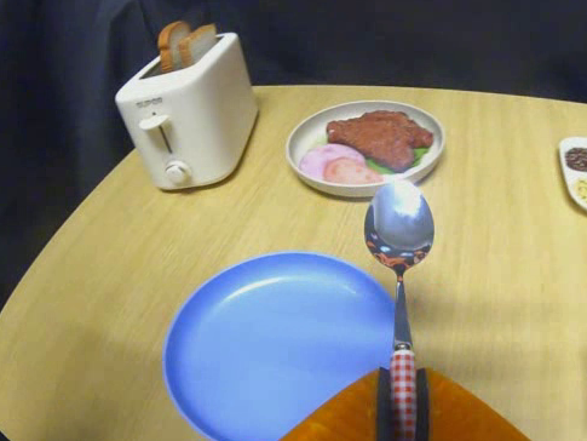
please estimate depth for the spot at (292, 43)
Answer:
760 millimetres
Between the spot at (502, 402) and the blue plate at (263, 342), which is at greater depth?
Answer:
the blue plate at (263, 342)
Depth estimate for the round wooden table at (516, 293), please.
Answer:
301 millimetres
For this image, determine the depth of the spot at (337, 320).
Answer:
323 millimetres
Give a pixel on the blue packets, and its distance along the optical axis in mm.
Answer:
not visible
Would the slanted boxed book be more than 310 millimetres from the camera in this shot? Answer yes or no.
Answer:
slanted boxed book not found
